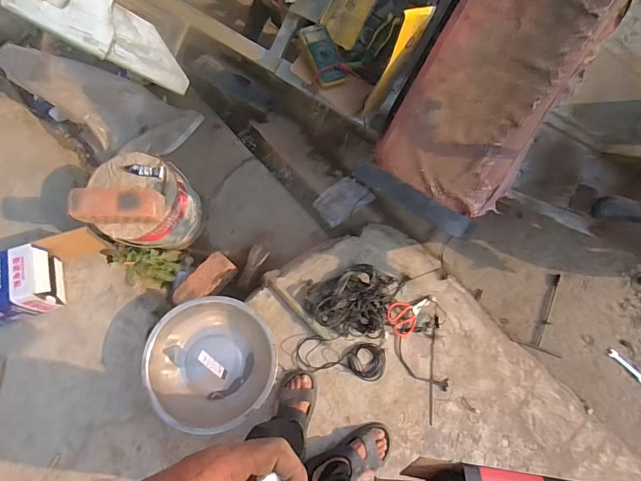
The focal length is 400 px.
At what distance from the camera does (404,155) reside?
1001 mm

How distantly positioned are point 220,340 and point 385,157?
789mm

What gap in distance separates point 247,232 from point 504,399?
3.687ft

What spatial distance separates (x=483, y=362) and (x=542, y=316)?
0.29 metres

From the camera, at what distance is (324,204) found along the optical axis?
1.59 metres

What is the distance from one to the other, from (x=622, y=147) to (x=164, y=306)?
1576 mm

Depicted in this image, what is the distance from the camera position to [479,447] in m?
1.26

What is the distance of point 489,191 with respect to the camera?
38.27 inches

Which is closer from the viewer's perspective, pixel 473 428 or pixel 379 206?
pixel 473 428

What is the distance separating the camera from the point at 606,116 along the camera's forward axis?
1261 millimetres

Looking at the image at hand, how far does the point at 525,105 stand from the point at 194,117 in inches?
52.96

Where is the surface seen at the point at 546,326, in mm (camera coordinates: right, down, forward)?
(817, 309, 1410)

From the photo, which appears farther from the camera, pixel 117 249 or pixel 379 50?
pixel 117 249

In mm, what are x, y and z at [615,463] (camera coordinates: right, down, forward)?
(965, 727, 1270)

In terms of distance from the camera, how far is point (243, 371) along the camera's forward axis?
1289 mm

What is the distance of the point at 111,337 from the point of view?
1.31 meters

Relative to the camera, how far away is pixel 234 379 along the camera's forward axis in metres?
1.28

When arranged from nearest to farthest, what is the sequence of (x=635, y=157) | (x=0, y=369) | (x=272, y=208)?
1. (x=635, y=157)
2. (x=0, y=369)
3. (x=272, y=208)

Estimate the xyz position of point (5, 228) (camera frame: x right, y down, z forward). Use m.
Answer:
(-1.102, -0.041, 1.457)

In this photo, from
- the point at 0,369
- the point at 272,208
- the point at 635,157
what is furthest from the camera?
the point at 272,208

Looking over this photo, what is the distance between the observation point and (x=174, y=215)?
4.452ft

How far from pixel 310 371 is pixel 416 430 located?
386mm

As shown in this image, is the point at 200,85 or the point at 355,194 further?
the point at 200,85
